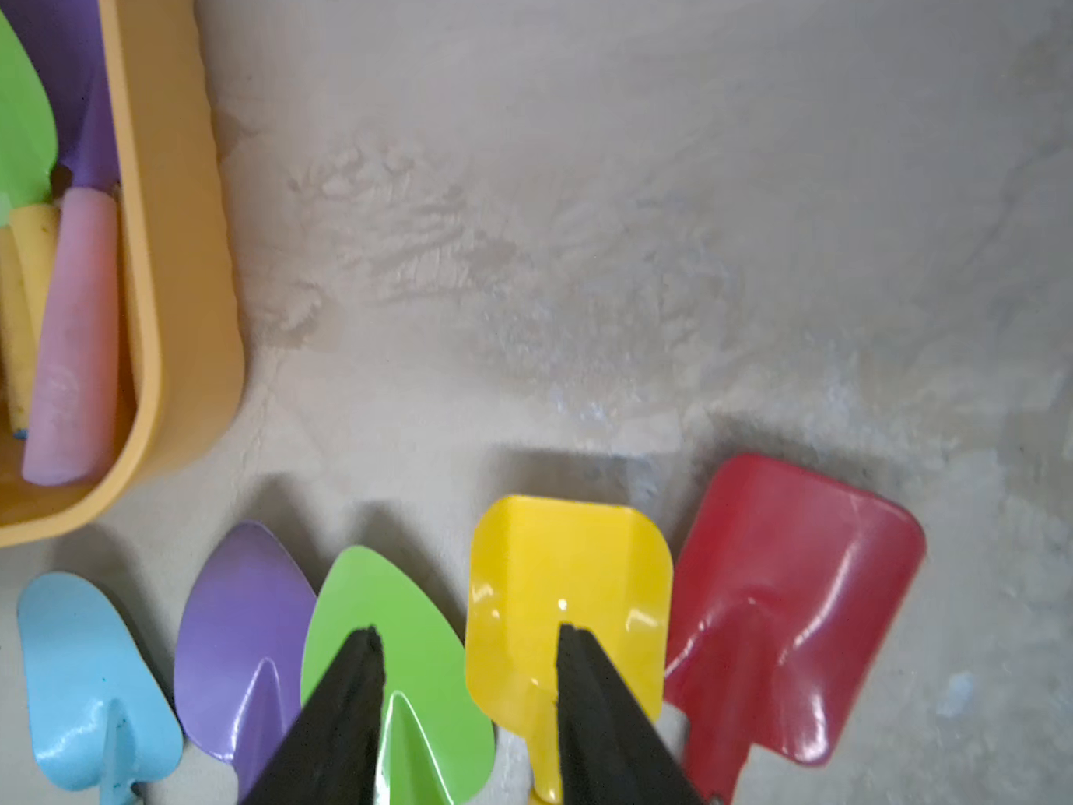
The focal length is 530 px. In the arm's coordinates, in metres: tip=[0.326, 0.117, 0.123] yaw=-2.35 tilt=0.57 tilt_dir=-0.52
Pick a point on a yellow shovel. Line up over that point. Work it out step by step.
Yellow shovel: pixel (566, 563)
Spot straight below the gripper: (512, 542)
Gap right in the image ≈ 0.019 m
Gap up in the image ≈ -0.006 m
Image right, in the arm's axes = (cos(yaw), sin(yaw)) = (cos(-2.35), sin(-2.35)) = (-0.703, -0.711)
Image up, in the arm's axes = (-sin(yaw), cos(yaw)) = (0.711, -0.703)
Move = gap right × image right + gap up × image up = 0.019 × (-0.703, -0.711) + (-0.006) × (0.711, -0.703) = (-0.018, -0.009) m
Goal = tip + move = (0.326, 0.117) + (-0.018, -0.009) = (0.308, 0.108) m
Length of the move = √((-0.018)² + (-0.009)²) = 0.02012 m
Lined up already (within 0.02 m)? 0.02012 ≥ 0.02, so no
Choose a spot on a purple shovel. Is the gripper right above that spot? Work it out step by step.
Purple shovel: pixel (244, 625)
Spot straight below the gripper: (512, 542)
Gap right in the image ≈ -0.109 m
Gap up in the image ≈ -0.038 m
Image right, in the arm's axes = (cos(yaw), sin(yaw)) = (cos(-2.35), sin(-2.35)) = (-0.703, -0.711)
Image up, in the arm's axes = (-sin(yaw), cos(yaw)) = (0.711, -0.703)
Move = gap right × image right + gap up × image up = -0.109 × (-0.703, -0.711) + (-0.038) × (0.711, -0.703) = (0.050, 0.104) m
Goal = tip + move = (0.326, 0.117) + (0.050, 0.104) = (0.376, 0.221) m
Length of the move = √(0.050² + 0.104²) = 0.115 m
Lined up (within 0.02 m)? 0.115 ≥ 0.02, so no
